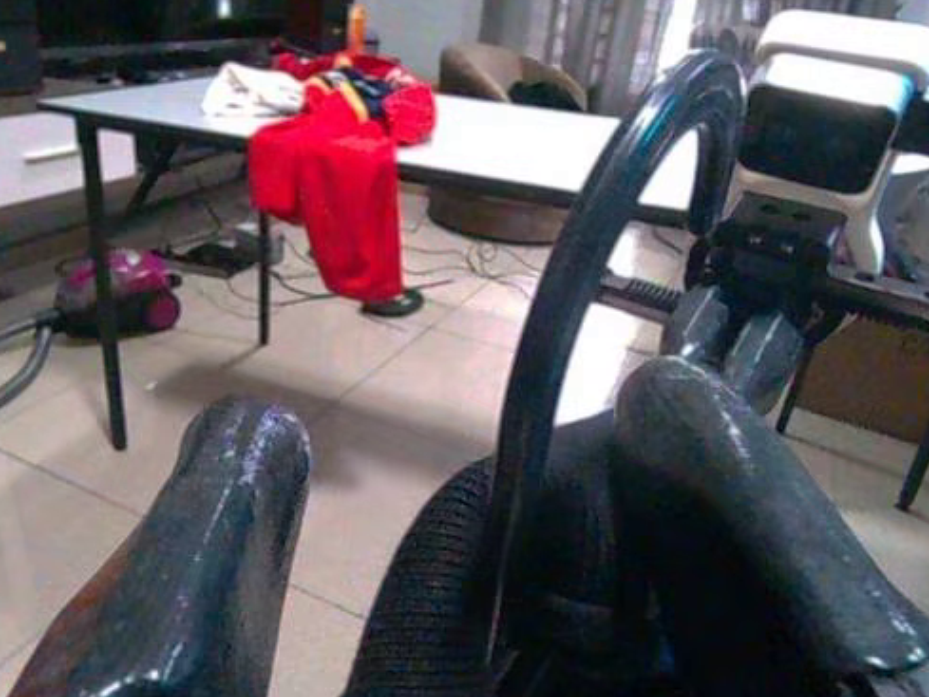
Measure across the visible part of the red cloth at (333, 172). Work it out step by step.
True size ~ 21.6 cm
Edge pixels: (249, 156), (396, 184)
Apparent size = sqrt((396 - 249)**2 + (184 - 156)**2) = 150 px
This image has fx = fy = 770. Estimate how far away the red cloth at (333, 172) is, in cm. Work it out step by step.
Distance = focal length * true size / apparent size = 770 * 21.6 / 150 = 110.9 cm
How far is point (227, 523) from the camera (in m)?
0.073
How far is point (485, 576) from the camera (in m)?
0.084
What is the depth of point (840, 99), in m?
0.222
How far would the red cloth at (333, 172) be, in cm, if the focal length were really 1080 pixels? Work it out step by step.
Distance = focal length * true size / apparent size = 1080 * 21.6 / 150 = 155.5 cm
